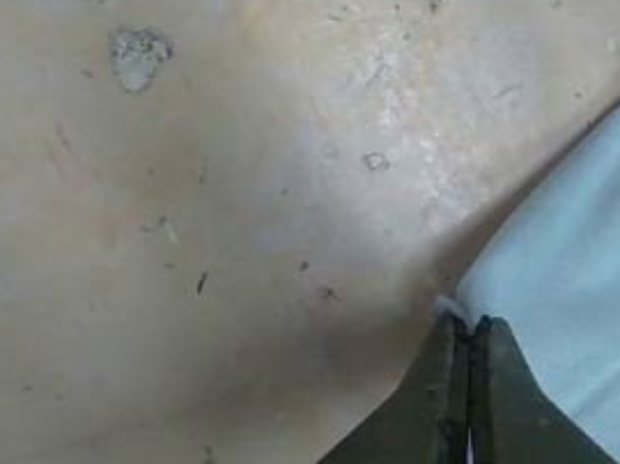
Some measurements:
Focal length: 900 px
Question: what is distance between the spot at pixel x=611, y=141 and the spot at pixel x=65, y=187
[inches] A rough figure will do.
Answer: ~4 in

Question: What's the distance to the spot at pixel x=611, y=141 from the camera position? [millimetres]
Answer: ~153 mm

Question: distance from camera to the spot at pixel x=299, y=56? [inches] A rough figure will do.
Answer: ~6 in

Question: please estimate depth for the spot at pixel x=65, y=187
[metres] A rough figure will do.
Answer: ~0.13 m

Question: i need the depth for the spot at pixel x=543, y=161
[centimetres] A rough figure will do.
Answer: ~15 cm

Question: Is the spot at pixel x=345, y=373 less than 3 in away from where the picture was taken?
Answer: No

